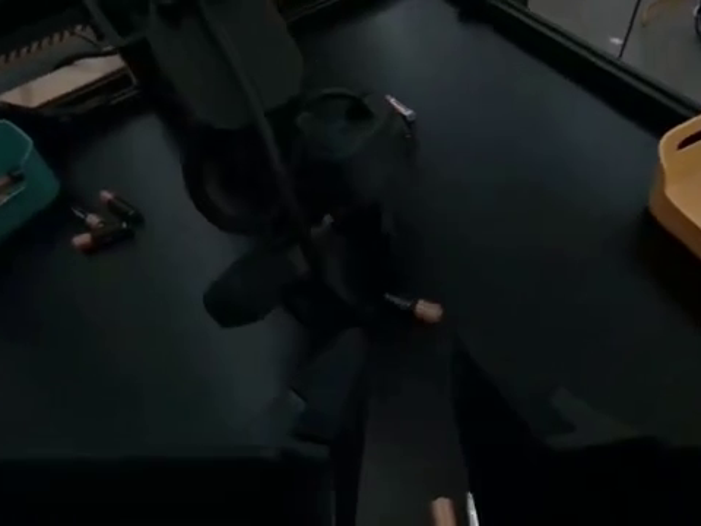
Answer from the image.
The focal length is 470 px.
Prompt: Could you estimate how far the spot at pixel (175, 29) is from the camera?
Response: Somewhere near 20.1cm.

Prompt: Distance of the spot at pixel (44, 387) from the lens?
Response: 37.1cm from the camera.

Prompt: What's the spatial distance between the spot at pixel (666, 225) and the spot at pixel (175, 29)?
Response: I'd say 33.7cm.

